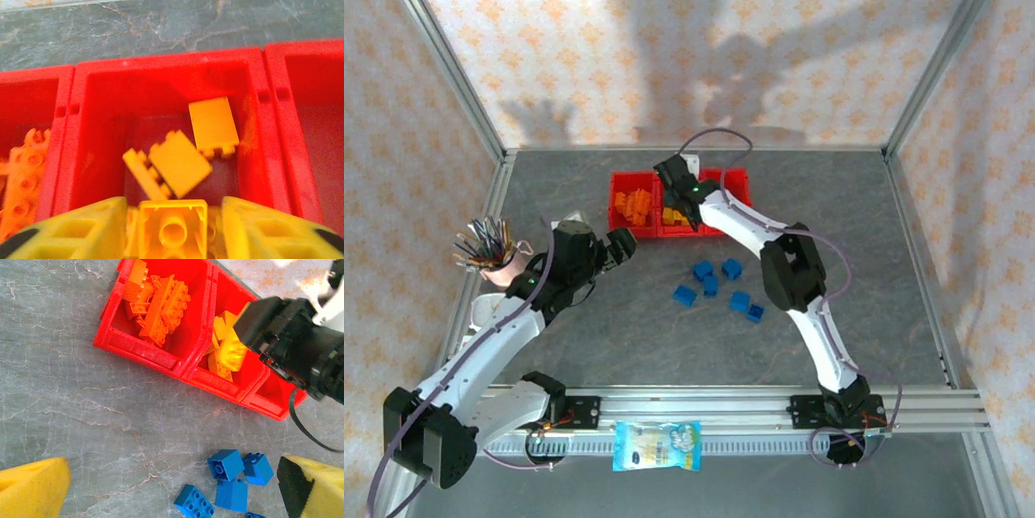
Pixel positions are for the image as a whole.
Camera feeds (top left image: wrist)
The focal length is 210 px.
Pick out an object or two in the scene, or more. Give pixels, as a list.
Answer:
- yellow brick [173,223]

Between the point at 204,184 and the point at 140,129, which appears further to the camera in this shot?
the point at 140,129

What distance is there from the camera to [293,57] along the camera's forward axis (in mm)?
123

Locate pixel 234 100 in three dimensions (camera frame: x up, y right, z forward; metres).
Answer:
(0.021, 0.047, 0.164)

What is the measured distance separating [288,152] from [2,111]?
220 millimetres

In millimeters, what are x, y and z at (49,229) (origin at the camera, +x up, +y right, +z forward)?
(-31, -38, 64)

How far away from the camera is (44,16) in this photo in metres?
0.271

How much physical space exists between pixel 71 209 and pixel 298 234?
0.339 feet

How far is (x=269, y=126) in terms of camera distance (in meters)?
0.111

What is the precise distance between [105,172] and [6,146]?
0.129 m

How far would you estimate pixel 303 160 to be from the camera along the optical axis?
0.335 ft

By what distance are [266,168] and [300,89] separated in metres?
0.087

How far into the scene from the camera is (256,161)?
121mm

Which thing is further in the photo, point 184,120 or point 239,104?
point 184,120

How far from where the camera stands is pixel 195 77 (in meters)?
0.140

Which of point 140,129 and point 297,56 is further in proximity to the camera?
point 140,129

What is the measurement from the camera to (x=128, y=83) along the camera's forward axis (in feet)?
0.476

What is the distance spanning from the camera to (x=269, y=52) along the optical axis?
123mm
